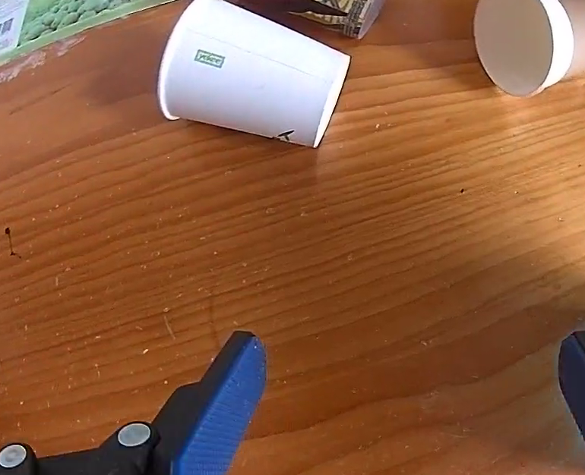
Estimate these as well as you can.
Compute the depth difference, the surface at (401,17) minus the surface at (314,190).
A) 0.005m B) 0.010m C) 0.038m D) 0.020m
C) 0.038m
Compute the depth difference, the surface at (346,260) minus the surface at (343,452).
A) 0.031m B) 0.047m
A) 0.031m
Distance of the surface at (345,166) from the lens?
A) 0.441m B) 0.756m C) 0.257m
C) 0.257m
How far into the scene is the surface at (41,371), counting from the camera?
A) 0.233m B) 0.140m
A) 0.233m
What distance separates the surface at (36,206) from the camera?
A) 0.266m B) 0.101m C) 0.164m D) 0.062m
A) 0.266m
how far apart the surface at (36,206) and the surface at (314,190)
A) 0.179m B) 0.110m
A) 0.179m
